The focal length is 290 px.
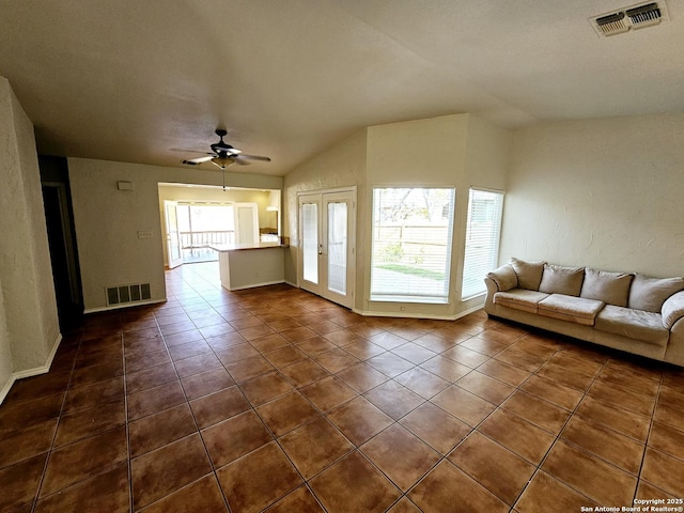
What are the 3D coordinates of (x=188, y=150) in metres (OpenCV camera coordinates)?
(-2.36, -1.63, 4.41)

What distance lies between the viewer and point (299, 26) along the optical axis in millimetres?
2213

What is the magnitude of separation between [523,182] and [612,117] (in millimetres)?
1231

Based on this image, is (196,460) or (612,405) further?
(612,405)

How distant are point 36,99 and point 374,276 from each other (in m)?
4.24

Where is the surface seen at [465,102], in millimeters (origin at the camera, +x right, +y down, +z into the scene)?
(1480, -1851, 3439)

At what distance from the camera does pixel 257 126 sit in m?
3.86

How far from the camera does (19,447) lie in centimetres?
193

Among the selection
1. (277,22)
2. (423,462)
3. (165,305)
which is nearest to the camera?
(423,462)

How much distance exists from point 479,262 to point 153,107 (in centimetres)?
485

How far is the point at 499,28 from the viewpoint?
6.98 ft

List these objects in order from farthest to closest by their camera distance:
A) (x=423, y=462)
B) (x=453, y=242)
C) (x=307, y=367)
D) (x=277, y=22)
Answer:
1. (x=453, y=242)
2. (x=307, y=367)
3. (x=277, y=22)
4. (x=423, y=462)

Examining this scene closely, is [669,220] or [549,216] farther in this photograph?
[549,216]

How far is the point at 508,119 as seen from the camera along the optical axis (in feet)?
13.4

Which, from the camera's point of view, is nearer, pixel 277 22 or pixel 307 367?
pixel 277 22

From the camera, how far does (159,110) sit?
321 centimetres

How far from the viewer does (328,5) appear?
2033 millimetres

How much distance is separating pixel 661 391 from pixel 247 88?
4891mm

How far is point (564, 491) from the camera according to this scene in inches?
64.6

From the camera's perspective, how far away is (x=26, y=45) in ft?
6.95

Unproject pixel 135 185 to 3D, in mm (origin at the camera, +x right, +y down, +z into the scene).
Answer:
(-3452, -1186, 4789)

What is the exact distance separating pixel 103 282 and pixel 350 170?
439 cm

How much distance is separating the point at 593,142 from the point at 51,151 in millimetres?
7510
